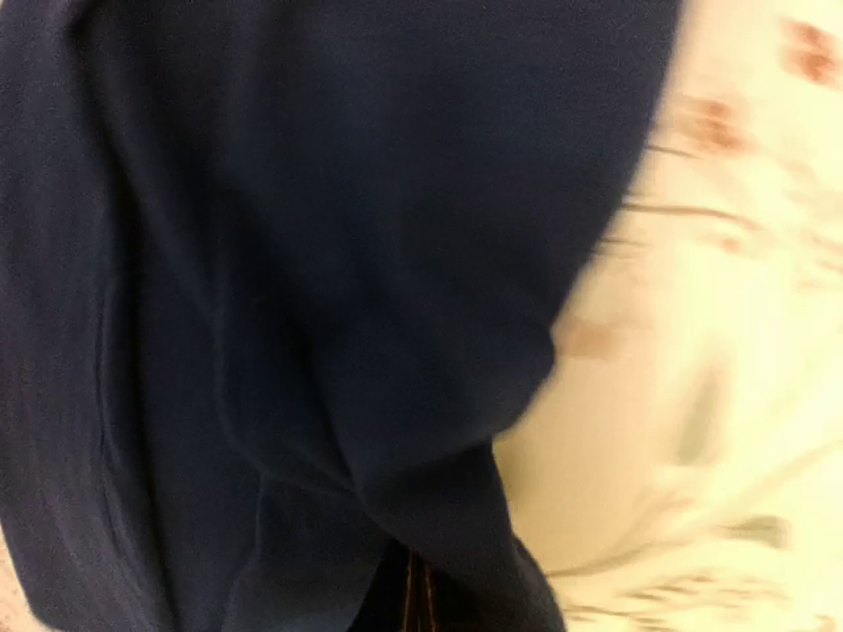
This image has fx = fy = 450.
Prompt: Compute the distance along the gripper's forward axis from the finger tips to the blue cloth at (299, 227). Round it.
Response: Around 3 cm

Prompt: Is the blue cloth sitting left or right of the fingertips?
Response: Left

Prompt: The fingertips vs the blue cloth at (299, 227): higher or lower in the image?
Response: Lower

